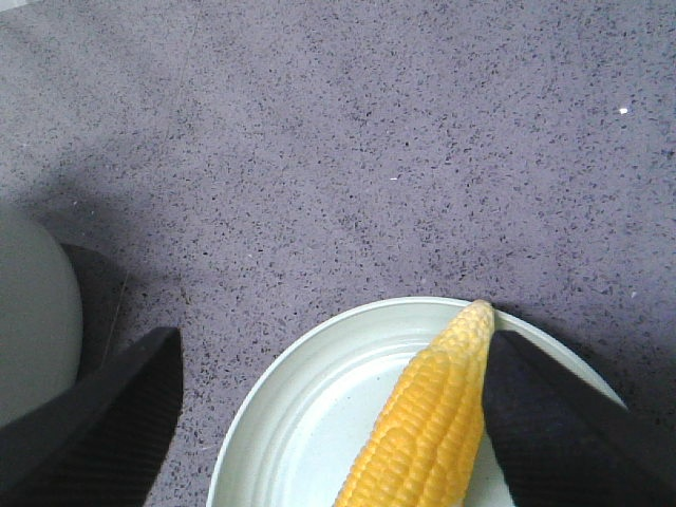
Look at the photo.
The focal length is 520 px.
Prompt: How far are the tips of the gripper jaws from the white plate seen at (x=299, y=430)? Use cm. Just the number.
Response: 16.5

Prompt: Looking at the wrist feed, should the fingers be moved up or down to point at the corn?
Response: down

Prompt: What's the remaining forward stroke to the corn? Use cm. Just the number.
Response: 5.9

Prompt: The corn is to the right of the end effector, true?
Response: yes

